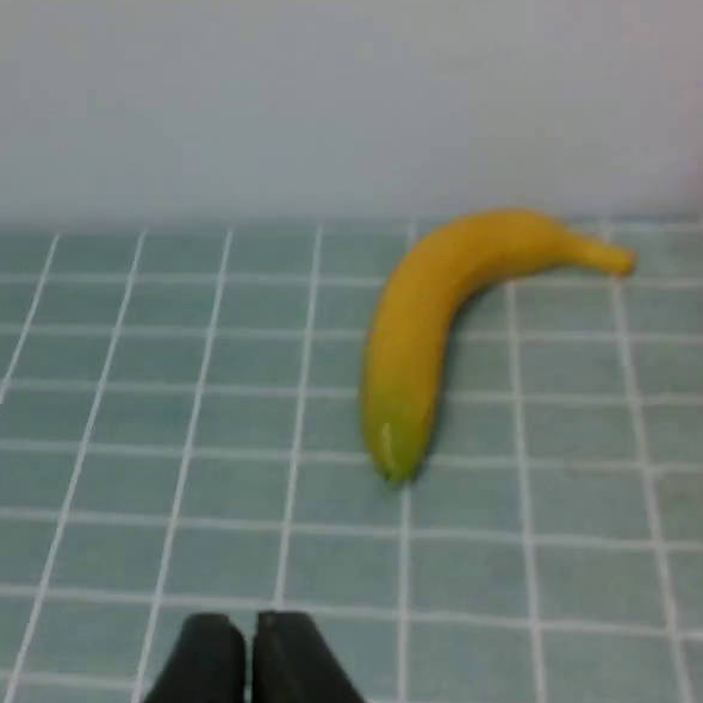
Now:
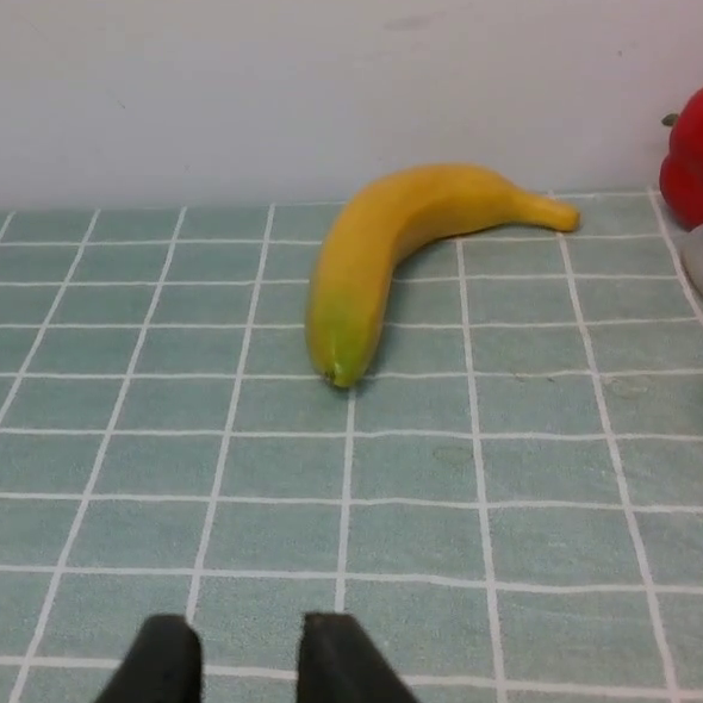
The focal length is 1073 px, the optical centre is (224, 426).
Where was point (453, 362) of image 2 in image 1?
[505, 445]
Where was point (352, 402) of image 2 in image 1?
[406, 493]
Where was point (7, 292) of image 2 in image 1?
[60, 341]
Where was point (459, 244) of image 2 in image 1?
[510, 289]
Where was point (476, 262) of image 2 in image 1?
[528, 314]
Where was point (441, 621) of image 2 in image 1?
out of view
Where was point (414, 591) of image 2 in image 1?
out of view
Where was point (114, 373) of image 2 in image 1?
[173, 448]
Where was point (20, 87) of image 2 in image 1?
[68, 117]
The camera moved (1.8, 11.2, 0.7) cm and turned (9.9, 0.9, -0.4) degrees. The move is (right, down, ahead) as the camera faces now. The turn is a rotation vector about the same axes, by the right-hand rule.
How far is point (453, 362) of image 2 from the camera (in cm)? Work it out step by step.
Same point in image 1: (505, 445)
Lens distortion: small
Without the rotation = (505, 445) rotated by (-9.9, -0.9, 0.4) degrees = (491, 634)
Shift in y = 634 - 362 = 272 px
Pixels from centre = 634 - 426 = 208 px
Depth = (focal length · move down - pixels from centre · move ahead) / shift = (1073 · 11.2 - 208 · 0.7) / 272 = (12017.6 - 145.6) / 272 = 11872 / 272 = 43.6 cm
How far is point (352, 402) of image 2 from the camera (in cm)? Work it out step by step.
Same point in image 1: (406, 493)
Lens distortion: small
Without the rotation = (406, 493) rotated by (-9.9, -0.9, 0.4) degrees = (392, 684)
Shift in y = 684 - 402 = 282 px
Pixels from centre = 684 - 426 = 258 px
Depth = (focal length · move down - pixels from centre · move ahead) / shift = (1073 · 11.2 - 258 · 0.7) / 282 = (12017.6 - 180.6) / 282 = 11837 / 282 = 42.0 cm
